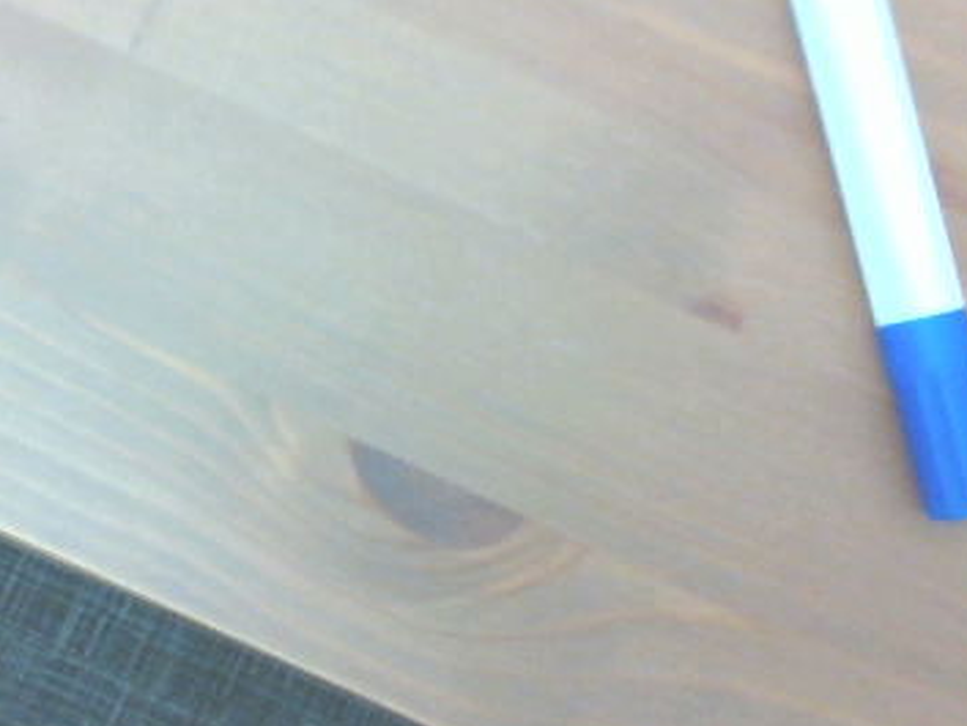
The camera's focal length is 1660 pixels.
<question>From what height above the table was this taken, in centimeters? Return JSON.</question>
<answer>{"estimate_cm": 29.0}</answer>
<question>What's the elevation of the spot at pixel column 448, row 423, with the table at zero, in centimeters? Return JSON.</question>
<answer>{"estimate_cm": 0.0}</answer>
